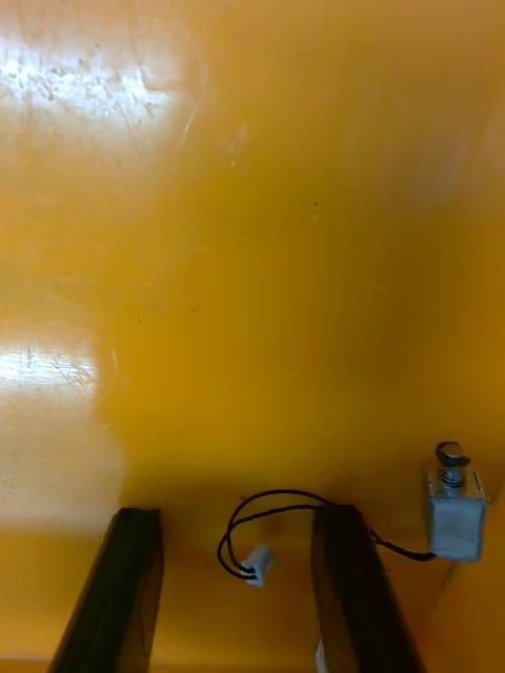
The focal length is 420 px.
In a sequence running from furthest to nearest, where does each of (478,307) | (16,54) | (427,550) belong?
(427,550), (478,307), (16,54)

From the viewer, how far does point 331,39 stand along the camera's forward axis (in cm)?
6.2

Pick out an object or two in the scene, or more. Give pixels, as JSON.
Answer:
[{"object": "black cable", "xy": [234, 524]}]

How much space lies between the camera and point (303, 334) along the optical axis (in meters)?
0.08

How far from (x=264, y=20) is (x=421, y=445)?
89mm

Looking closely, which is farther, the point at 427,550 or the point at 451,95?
the point at 427,550

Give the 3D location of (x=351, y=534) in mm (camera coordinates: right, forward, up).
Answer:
(23, 87, -44)

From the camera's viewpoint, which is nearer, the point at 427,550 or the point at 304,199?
the point at 304,199

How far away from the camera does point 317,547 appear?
91 millimetres

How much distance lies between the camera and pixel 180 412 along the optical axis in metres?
0.09

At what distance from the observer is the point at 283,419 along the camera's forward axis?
9.0cm

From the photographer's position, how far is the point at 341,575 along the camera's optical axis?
0.256 feet

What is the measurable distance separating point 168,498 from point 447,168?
9.0cm

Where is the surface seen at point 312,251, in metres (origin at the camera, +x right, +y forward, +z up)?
(0.013, 0.075, 0.014)

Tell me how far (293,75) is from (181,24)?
1.8cm

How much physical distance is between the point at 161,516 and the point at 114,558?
18 millimetres

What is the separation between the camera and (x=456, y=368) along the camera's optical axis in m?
0.09

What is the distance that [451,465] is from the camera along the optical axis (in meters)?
0.09
